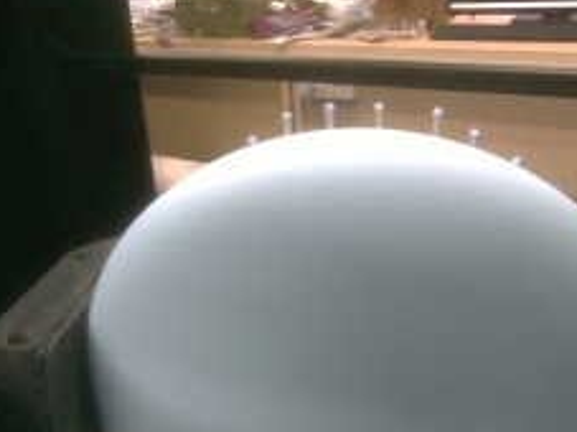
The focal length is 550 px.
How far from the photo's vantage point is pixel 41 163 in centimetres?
142.7

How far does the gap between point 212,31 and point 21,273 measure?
0.92 metres

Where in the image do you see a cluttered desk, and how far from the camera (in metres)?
(453, 47), 1.396 metres

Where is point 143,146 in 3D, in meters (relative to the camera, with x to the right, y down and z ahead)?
(-0.360, -0.173, 1.372)

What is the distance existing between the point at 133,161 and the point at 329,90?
589mm

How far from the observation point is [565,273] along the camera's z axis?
6.6 centimetres

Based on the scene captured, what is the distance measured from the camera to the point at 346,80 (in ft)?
3.42

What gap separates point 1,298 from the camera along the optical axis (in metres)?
1.44

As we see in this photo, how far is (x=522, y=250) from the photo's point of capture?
65 millimetres

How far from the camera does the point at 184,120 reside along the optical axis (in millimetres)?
1884

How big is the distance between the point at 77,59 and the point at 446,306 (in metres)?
1.39

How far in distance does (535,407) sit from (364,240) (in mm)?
28

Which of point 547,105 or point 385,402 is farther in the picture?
point 547,105

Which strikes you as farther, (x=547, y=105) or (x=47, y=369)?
(x=547, y=105)

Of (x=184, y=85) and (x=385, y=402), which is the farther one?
(x=184, y=85)

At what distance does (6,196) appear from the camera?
138.3 centimetres

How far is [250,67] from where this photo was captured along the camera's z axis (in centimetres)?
111.4

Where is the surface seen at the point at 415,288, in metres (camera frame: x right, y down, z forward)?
(0.015, 0.009, 0.065)
